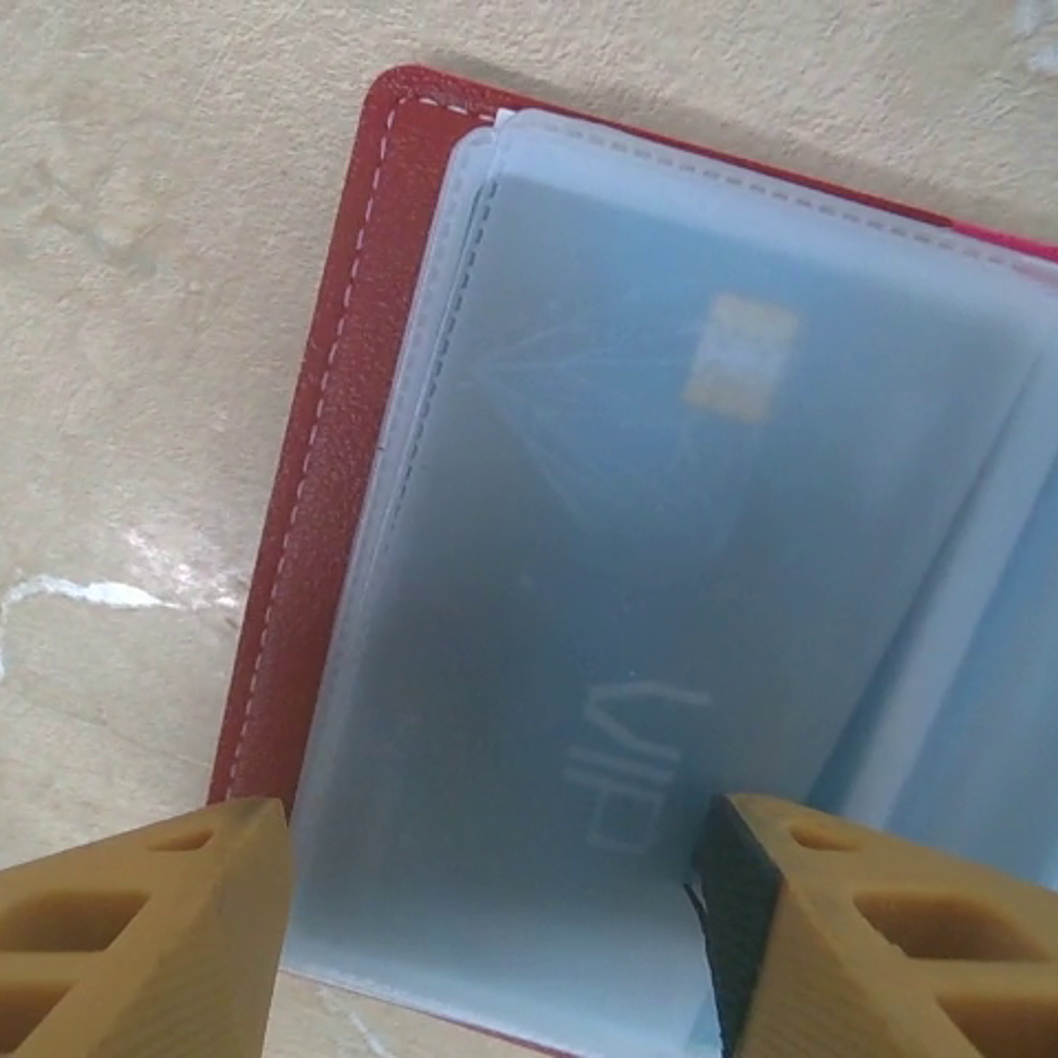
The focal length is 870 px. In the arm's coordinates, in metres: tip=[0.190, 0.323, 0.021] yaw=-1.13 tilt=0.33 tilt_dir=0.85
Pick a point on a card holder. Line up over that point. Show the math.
Card holder: at (298, 574)
Spot straight below the gripper: (502, 832)
Offset right in the picture ≈ -0.024 m
Offset up in the picture ≈ 0.027 m
Picture right, in the arm's axes = (cos(yaw), sin(yaw)) = (cos(-1.13), sin(-1.13)) = (0.427, -0.904)
Picture up, in the arm's axes = (-sin(yaw), cos(yaw)) = (0.904, 0.427)
Move = offset right × picture right + offset up × picture up = -0.024 × (0.427, -0.904) + 0.027 × (0.904, 0.427) = (0.014, 0.033) m
Target = tip + move = (0.190, 0.323) + (0.014, 0.033) = (0.204, 0.356) m
Length of the move = √(0.014² + 0.033²) = 0.036 m
Lined up already (within 0.02 m)? 0.036 ≥ 0.02, so no
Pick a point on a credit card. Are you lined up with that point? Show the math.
Credit card: at (677, 552)
Spot straight below the gripper: (502, 832)
Offset right in the picture ≈ 0.018 m
Offset up in the picture ≈ 0.031 m
Picture right, in the arm's axes = (cos(yaw), sin(yaw)) = (cos(-1.13), sin(-1.13)) = (0.427, -0.904)
Picture up, in the arm's axes = (-sin(yaw), cos(yaw)) = (0.904, 0.427)
Move = offset right × picture right + offset up × picture up = 0.018 × (0.427, -0.904) + 0.031 × (0.904, 0.427) = (0.036, -0.003) m
Target = tip + move = (0.190, 0.323) + (0.036, -0.003) = (0.226, 0.320) m
Length of the move = √(0.036² + (-0.003)²) = 0.036 m
Lined up (within 0.02 m)? 0.036 ≥ 0.02, so no
